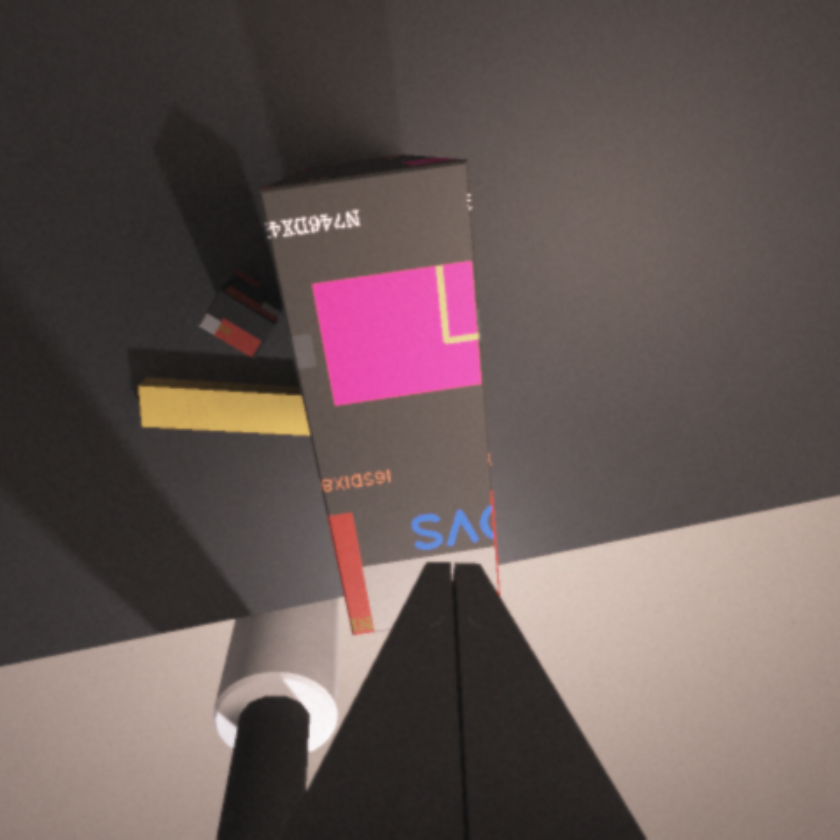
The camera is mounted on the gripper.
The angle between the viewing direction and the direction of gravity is 25 deg.
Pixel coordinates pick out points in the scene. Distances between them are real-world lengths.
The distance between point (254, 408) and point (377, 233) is 22 centimetres.
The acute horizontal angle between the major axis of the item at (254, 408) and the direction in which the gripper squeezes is 4 deg.
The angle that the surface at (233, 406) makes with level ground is 0 deg.
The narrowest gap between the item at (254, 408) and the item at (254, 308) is 3 centimetres.
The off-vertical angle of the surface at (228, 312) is 90 deg.
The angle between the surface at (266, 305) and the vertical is 0 deg.
